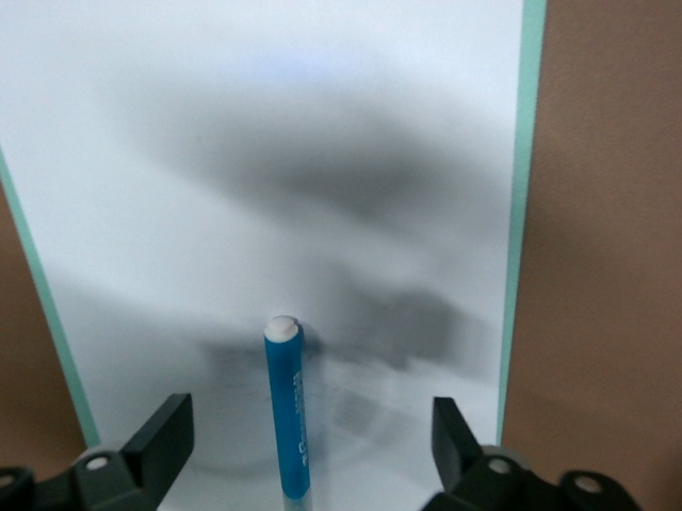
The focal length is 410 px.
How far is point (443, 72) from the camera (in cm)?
15.2
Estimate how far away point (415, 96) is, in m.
0.155
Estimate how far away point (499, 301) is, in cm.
18.1
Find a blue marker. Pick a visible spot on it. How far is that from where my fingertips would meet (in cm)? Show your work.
Where the fingertips would meet: at (316, 407), depth ~ 16.4 cm
Blue marker: at (282, 330), depth ~ 18.5 cm
Ahead = object depth - fingertip depth = 18.5 - 16.4 = 2.1 cm
Right of the fingertips ~ -1.6 cm
Down from the fingertips ~ -2.7 cm
Straight-line distance = sqrt(ahead**2 + right**2 + down**2) = sqrt(2.1**2 + (-1.6)**2 + (-2.7)**2) = 3.8 cm
